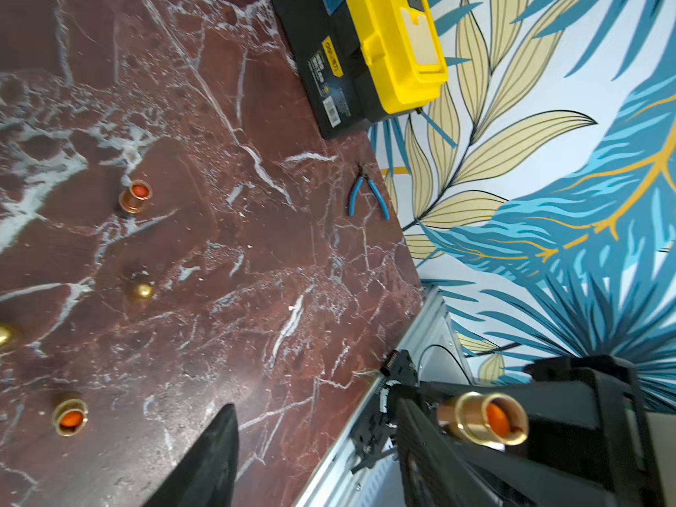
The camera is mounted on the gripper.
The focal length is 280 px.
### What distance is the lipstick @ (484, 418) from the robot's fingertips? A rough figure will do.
I'd put it at 3 in.

